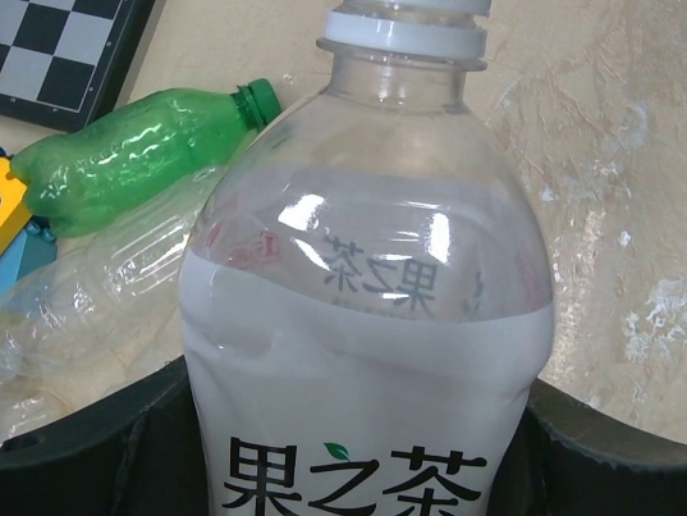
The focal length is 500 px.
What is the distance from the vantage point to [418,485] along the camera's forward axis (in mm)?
88

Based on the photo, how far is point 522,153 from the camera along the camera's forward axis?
31.4 cm

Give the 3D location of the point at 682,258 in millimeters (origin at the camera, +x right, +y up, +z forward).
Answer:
(205, 0, 286)

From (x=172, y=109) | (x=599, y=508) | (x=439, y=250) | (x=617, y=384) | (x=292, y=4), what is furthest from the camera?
(x=292, y=4)

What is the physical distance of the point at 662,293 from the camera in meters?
0.284

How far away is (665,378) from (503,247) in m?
0.261

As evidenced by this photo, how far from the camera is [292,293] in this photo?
0.082 m

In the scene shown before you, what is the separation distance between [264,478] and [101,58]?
35.6 centimetres

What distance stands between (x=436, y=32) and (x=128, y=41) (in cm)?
35.0

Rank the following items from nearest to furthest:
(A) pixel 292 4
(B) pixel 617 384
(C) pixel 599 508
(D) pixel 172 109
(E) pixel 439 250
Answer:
(C) pixel 599 508 → (E) pixel 439 250 → (B) pixel 617 384 → (D) pixel 172 109 → (A) pixel 292 4

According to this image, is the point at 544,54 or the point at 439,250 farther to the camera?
the point at 544,54

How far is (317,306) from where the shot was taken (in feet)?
0.265

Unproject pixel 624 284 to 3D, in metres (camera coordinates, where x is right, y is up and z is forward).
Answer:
(0.170, -0.016, 0.289)

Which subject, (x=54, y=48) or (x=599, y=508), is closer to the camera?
(x=599, y=508)

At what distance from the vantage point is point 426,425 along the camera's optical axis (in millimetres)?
83

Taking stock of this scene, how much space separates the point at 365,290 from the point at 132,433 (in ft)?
0.143

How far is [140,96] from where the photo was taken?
14.61 inches

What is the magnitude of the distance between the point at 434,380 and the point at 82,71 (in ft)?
1.226

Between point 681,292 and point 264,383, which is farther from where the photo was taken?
point 681,292

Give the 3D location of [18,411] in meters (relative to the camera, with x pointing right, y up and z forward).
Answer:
(-0.208, -0.099, 0.331)

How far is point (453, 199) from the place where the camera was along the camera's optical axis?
0.084m

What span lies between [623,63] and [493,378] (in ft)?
1.043

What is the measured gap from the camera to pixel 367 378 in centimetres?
8.3
